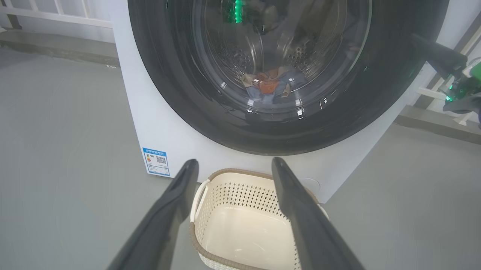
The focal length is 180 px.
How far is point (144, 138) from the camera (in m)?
0.480
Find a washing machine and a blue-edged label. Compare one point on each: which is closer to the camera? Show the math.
Washing machine: at (333, 68), depth ≈ 34.9 cm
Blue-edged label: at (156, 156), depth ≈ 52.0 cm
Depths: 34.9 < 52.0
Closer to the camera: washing machine
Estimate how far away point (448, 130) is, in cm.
109.9
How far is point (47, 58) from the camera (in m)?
1.049
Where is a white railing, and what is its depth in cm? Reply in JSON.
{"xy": [59, 16], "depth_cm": 100.8}
